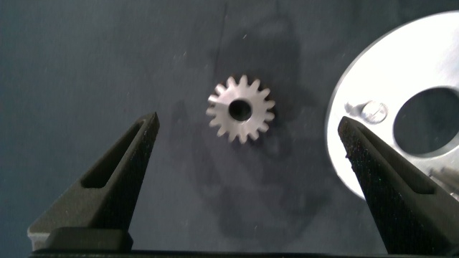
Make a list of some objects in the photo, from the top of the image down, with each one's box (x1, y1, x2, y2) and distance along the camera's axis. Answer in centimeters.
silver metal disc: [326, 11, 459, 198], 14.5 cm
small metal gear: [206, 75, 275, 143], 14.7 cm

